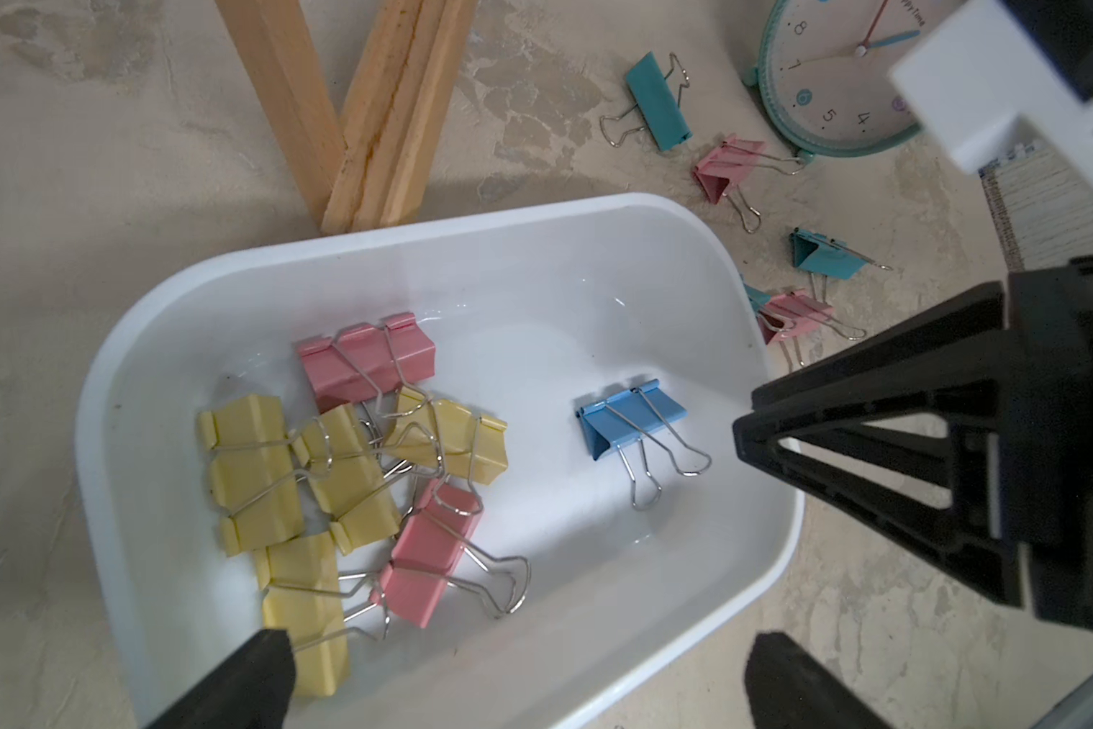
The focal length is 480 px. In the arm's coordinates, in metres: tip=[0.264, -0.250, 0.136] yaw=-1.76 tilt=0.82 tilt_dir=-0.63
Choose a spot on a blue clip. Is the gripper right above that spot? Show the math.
Blue clip: pixel (629, 418)
Going straight down, the gripper lands at: (416, 587)
Error right in the picture ~ 0.103 m
Error up in the picture ~ 0.069 m
Picture right, in the arm's axes = (cos(yaw), sin(yaw)) = (cos(-1.76), sin(-1.76)) = (-0.188, -0.982)
Picture up, in the arm's axes = (-sin(yaw), cos(yaw)) = (0.982, -0.188)
Move = error right * picture right + error up * picture up = 0.103 * (-0.188, -0.982) + 0.069 * (0.982, -0.188) = (0.048, -0.114) m
New position = tip + move = (0.264, -0.250) + (0.048, -0.114) = (0.312, -0.364) m
Length of the move = sqrt(0.048**2 + (-0.114)**2) = 0.124 m
Lined up (within 0.02 m)? 0.124 >= 0.02, so no
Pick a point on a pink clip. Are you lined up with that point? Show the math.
Pink clip: pixel (724, 169)
Going straight down, the gripper lands at: (416, 587)
Error right in the picture ~ 0.189 m
Error up in the picture ~ 0.231 m
Picture right, in the arm's axes = (cos(yaw), sin(yaw)) = (cos(-1.76), sin(-1.76)) = (-0.188, -0.982)
Picture up, in the arm's axes = (-sin(yaw), cos(yaw)) = (0.982, -0.188)
Move = error right * picture right + error up * picture up = 0.189 * (-0.188, -0.982) + 0.231 * (0.982, -0.188) = (0.191, -0.229) m
New position = tip + move = (0.264, -0.250) + (0.191, -0.229) = (0.455, -0.479) m
Length of the move = sqrt(0.191**2 + (-0.229)**2) = 0.298 m
Lined up (within 0.02 m)? 0.298 >= 0.02, so no
